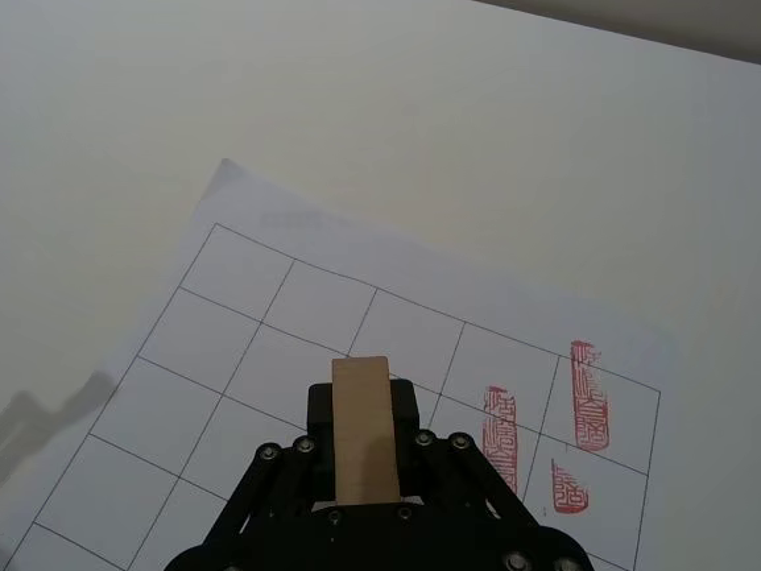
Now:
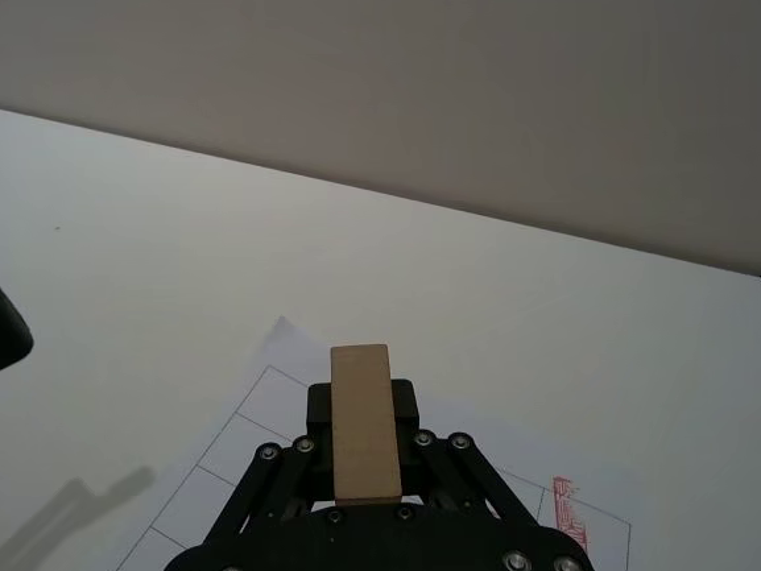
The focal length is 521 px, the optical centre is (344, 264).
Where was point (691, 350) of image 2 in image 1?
out of view
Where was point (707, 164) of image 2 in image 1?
out of view
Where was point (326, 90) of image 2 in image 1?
out of view
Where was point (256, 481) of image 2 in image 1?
on the gripper
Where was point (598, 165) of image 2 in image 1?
out of view
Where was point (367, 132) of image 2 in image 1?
out of view
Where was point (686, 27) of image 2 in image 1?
out of view
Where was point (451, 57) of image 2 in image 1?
out of view
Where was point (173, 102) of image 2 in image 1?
out of view
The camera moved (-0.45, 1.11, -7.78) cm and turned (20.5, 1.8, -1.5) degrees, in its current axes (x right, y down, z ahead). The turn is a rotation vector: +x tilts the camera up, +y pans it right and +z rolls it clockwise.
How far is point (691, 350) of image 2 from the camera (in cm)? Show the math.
Match in image 1: out of view, so can't triangulate
Estimated depth ≈ 31.1 cm
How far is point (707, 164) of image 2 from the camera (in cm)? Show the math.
Match in image 1: out of view, so can't triangulate
Estimated depth ≈ 33.0 cm
